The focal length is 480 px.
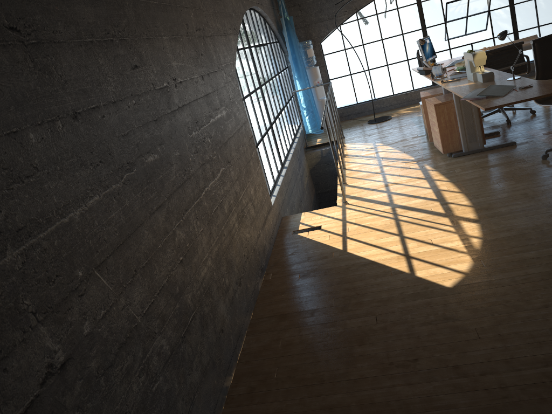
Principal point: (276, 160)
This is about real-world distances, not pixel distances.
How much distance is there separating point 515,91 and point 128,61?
2827 mm

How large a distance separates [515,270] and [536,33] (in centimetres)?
1534

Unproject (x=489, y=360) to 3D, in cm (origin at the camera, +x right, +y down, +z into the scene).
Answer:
(92, 86, 205)

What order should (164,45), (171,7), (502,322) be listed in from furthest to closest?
(171,7) > (164,45) > (502,322)

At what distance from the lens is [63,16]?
1.63 meters

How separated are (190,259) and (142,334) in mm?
560

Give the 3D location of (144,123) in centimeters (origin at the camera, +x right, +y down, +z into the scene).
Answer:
(-57, -16, 206)

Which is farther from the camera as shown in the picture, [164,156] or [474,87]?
[474,87]

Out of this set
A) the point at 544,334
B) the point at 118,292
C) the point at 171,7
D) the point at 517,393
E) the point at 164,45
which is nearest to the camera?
the point at 118,292

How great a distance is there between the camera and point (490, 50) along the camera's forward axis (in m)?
5.26

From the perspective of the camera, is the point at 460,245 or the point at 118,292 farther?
the point at 460,245

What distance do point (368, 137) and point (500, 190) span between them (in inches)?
117

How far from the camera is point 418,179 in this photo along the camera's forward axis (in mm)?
4439

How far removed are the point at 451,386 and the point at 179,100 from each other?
1847 mm

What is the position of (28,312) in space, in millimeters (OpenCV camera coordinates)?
(-619, 380, 1189)

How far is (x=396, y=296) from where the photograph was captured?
269 centimetres

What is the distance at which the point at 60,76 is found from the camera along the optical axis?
154cm

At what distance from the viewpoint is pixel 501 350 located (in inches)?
81.9

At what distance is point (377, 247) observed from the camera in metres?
3.33

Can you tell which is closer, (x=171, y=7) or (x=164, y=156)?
(x=164, y=156)

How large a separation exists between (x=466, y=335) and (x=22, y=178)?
2.00 meters

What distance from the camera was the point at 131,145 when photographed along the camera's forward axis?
6.25ft

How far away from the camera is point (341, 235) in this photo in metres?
3.69
